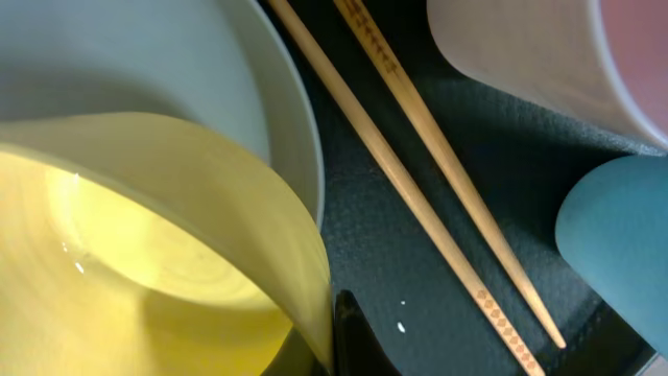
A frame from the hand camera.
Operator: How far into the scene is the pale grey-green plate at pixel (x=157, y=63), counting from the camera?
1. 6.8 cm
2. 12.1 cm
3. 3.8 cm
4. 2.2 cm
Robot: 2. 12.1 cm
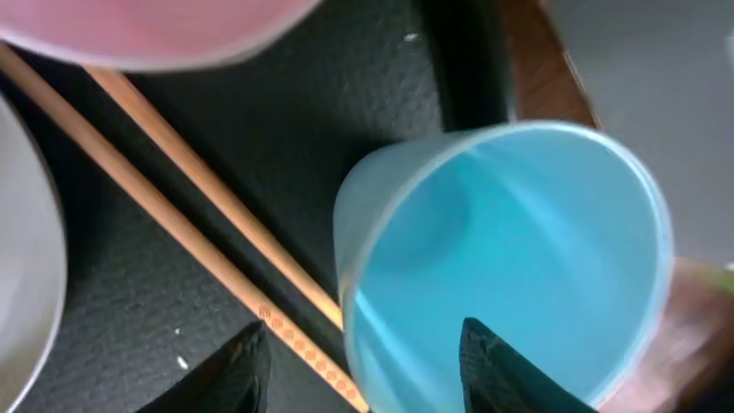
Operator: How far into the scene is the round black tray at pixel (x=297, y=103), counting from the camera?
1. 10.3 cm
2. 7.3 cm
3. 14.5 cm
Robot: 3. 14.5 cm
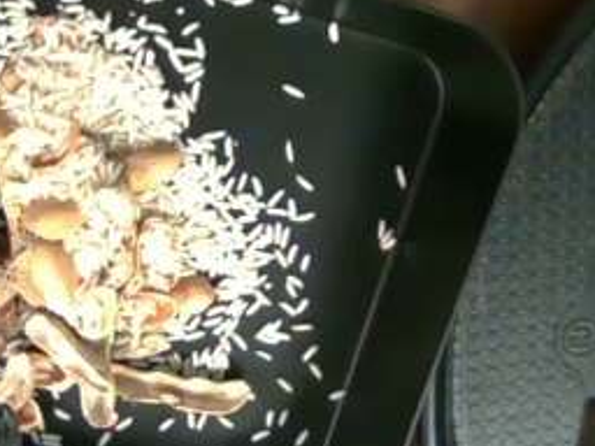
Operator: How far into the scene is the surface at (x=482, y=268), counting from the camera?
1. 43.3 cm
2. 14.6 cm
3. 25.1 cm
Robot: 3. 25.1 cm
